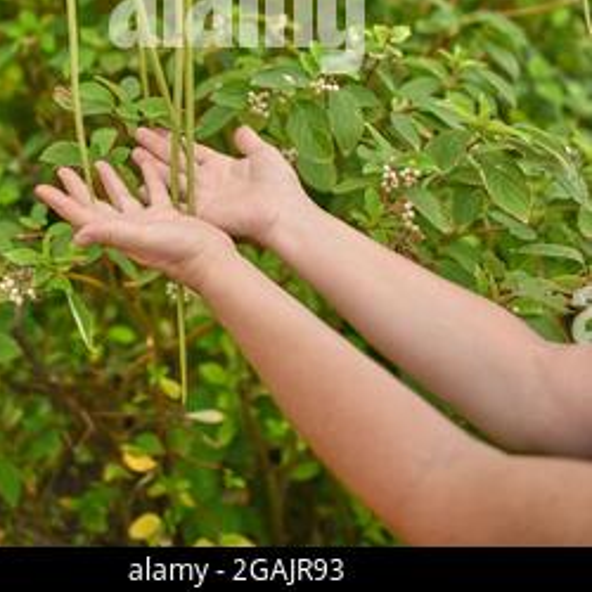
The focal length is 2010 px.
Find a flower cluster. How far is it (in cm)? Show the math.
Position in the image: (403, 204)
Opposite edges: (391, 166), (413, 242)
Apparent span = √((413 - 391)² + (242 - 166)²) = 79 px
Real span ≈ 6.5 cm
Depth = focal length × real span / apparent span = 2010 × 6.5 / 79 = 165.4 cm
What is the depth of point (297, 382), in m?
1.234
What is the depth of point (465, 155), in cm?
166.5
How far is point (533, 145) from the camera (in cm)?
165.9
